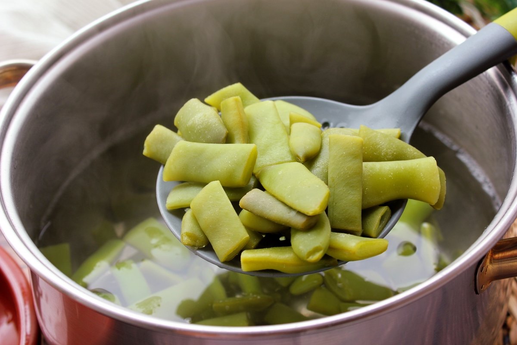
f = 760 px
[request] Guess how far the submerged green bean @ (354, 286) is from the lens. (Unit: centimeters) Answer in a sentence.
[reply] The submerged green bean @ (354, 286) lies at roughly 36.4 centimeters from the camera.
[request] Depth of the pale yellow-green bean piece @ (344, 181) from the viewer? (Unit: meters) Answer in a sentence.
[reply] Along the camera's viewing axis, the pale yellow-green bean piece @ (344, 181) is 0.309 meters out.
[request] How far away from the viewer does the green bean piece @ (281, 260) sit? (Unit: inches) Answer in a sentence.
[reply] From where the picture was taken, the green bean piece @ (281, 260) is about 11.9 inches away.
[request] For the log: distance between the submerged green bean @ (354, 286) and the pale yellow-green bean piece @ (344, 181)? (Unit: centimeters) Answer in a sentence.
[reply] Between the submerged green bean @ (354, 286) and the pale yellow-green bean piece @ (344, 181), the distance is 7.5 centimeters.
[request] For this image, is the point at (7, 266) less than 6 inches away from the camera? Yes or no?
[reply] No.
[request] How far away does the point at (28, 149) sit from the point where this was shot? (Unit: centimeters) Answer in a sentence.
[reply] Relative to the camera, the point at (28, 149) sits at a depth of 35.3 centimeters.
